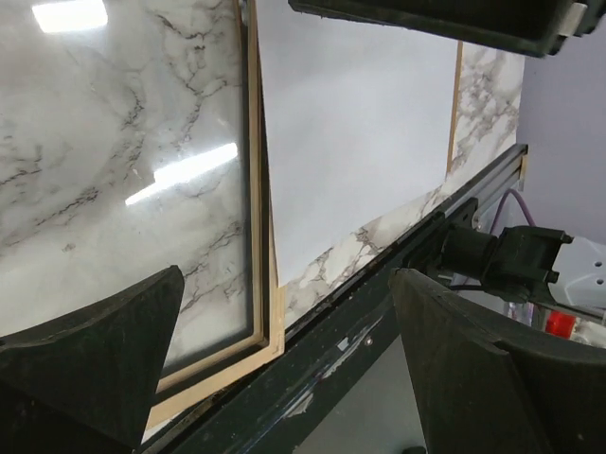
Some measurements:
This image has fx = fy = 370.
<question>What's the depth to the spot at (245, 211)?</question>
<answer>26.3 cm</answer>
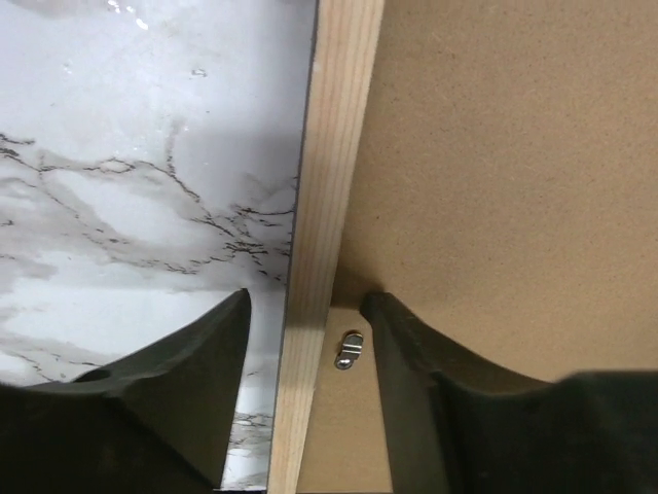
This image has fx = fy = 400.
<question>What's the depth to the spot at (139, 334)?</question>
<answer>16.9 cm</answer>
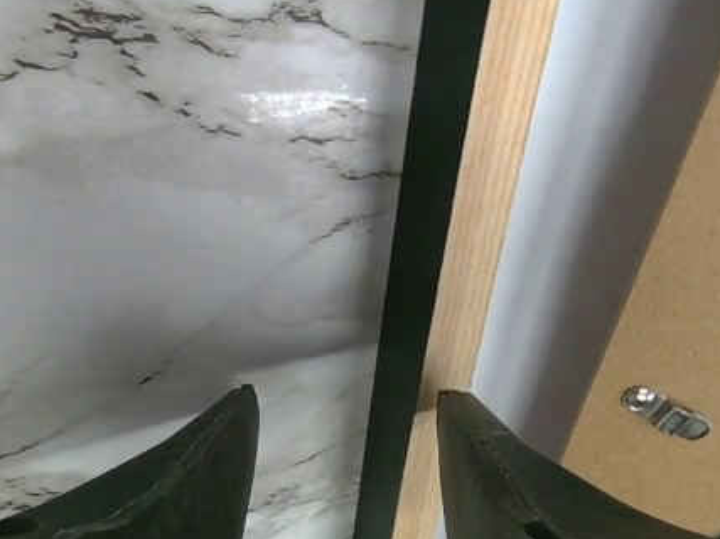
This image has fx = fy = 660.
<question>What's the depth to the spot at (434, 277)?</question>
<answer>13.8 cm</answer>
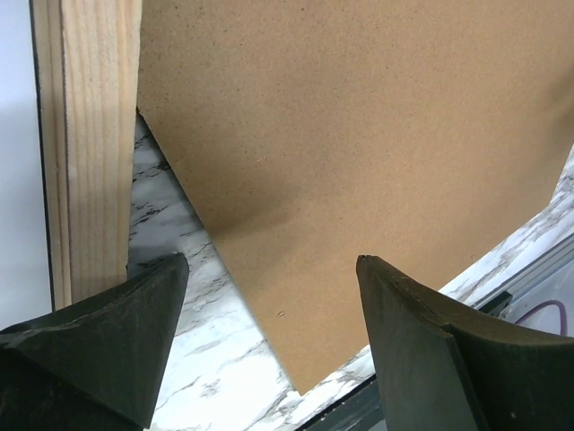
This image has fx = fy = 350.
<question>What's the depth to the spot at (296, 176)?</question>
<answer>15.8 cm</answer>
